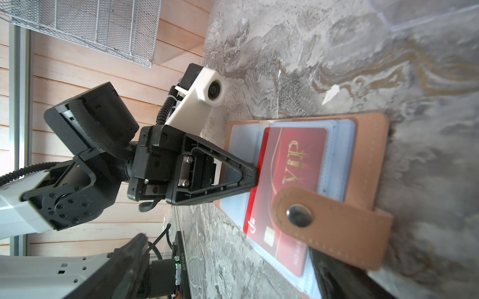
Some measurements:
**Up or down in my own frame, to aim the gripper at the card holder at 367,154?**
Up.

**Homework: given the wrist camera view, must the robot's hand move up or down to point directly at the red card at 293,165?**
Up.

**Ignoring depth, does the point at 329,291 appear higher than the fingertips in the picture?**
No.

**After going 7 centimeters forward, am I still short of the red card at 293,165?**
No.

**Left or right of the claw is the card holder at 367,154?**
Right.

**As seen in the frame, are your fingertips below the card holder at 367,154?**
Yes.

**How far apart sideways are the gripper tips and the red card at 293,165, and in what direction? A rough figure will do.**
4 centimeters right.

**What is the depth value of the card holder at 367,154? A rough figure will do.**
8 centimeters.

